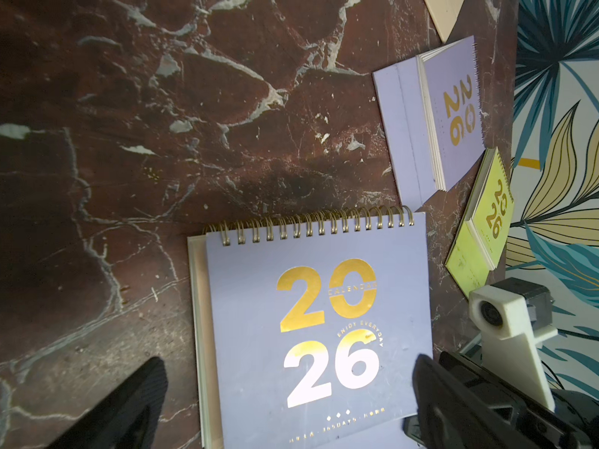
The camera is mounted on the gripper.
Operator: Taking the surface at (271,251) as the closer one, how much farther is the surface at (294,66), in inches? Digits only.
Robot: 1.9
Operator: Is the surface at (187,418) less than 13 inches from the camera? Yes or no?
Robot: Yes
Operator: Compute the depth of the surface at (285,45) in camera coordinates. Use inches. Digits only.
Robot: 7.4
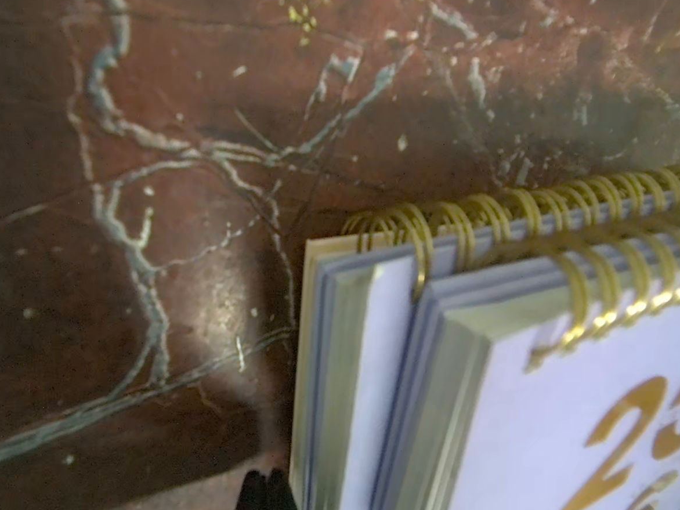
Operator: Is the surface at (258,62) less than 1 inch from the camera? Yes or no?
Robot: No
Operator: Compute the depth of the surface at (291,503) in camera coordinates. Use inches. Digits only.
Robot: 3.1
